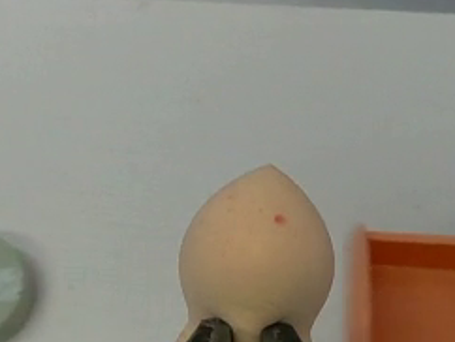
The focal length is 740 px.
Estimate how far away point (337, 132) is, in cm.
53.9
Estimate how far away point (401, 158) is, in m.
0.529
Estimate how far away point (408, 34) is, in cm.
56.7
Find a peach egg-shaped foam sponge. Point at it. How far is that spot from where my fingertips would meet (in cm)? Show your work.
Where the fingertips would meet: pixel (245, 335), depth ≈ 14.9 cm
Peach egg-shaped foam sponge: pixel (258, 258), depth ≈ 15.4 cm
Ahead = object depth - fingertip depth = 15.4 - 14.9 = 0.5 cm
Right of the fingertips ≈ 0.3 cm
Down from the fingertips ≈ -1.5 cm
Total distance = √(ahead² + right² + down²) = √(0.5² + 0.3² + (-1.5)²) = 1.6 cm
